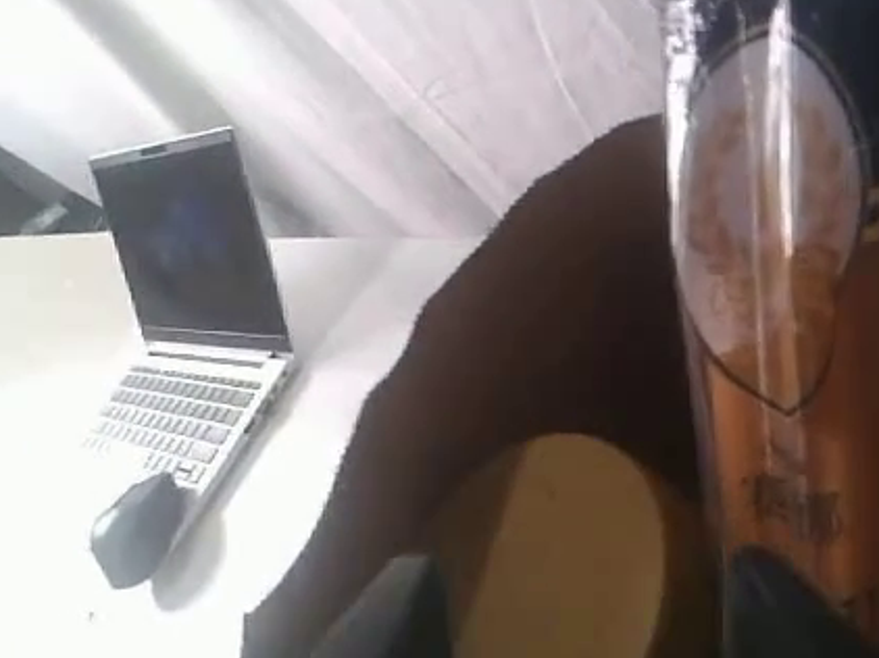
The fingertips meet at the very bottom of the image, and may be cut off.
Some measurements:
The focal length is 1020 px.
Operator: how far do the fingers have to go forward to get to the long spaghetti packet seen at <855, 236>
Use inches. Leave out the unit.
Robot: 3.3
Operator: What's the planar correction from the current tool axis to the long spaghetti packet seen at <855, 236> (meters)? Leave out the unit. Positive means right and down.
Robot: [0.054, -0.029]
